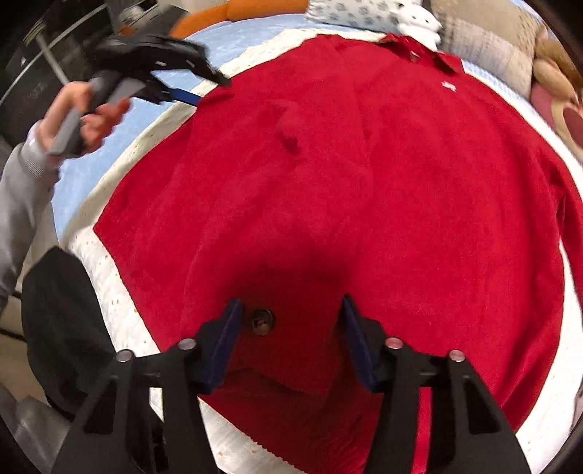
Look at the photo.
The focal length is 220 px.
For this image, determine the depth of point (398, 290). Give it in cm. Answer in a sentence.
I'd estimate 13cm.

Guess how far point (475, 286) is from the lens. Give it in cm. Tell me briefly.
Around 12cm.

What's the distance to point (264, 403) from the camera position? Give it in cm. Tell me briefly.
Close to 11cm.

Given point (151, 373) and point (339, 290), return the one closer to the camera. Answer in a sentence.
Point (151, 373) sits closer.

